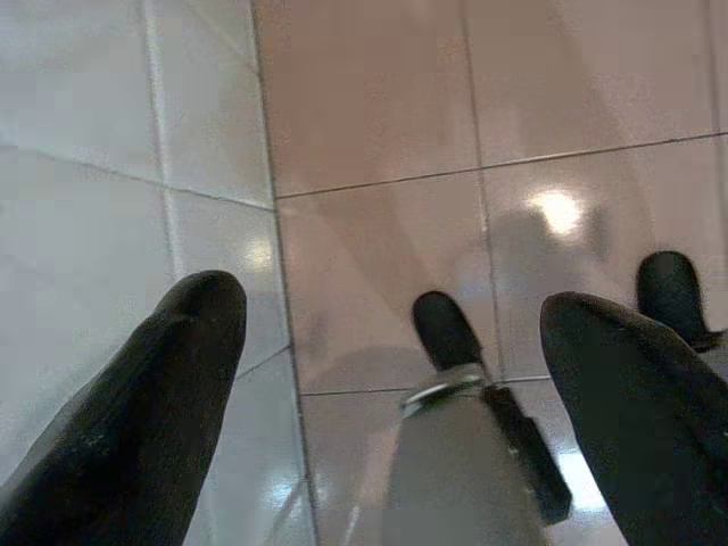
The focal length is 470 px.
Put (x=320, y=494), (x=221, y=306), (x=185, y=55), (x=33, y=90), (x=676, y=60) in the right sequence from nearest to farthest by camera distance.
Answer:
1. (x=221, y=306)
2. (x=33, y=90)
3. (x=185, y=55)
4. (x=676, y=60)
5. (x=320, y=494)

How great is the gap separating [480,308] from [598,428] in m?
0.56

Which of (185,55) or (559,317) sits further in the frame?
(185,55)

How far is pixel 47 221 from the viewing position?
270 mm

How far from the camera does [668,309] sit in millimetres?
589

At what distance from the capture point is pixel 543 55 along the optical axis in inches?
23.77

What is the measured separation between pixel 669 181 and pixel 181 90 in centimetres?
58.1

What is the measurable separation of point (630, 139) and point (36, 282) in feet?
2.11

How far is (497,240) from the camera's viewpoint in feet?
2.06

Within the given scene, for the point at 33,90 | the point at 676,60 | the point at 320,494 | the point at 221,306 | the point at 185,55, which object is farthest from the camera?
the point at 320,494

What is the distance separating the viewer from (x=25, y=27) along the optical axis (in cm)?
27.8

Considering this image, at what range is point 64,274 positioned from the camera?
0.28 meters

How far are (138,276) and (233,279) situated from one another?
0.916 feet

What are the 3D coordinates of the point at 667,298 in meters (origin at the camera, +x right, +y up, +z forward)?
(0.379, -0.035, 0.589)

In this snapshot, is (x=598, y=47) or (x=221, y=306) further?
(x=598, y=47)

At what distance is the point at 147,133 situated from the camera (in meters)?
0.38

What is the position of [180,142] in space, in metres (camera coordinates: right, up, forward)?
(-0.176, 0.119, 0.428)

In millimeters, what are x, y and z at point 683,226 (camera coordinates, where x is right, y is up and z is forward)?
(396, 56, 584)

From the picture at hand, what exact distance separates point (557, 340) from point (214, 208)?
17.34 inches

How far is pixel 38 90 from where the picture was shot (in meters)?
0.28

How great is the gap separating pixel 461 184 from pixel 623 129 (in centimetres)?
21.5

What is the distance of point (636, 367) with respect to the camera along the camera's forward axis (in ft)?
0.24

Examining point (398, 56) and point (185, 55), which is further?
point (398, 56)
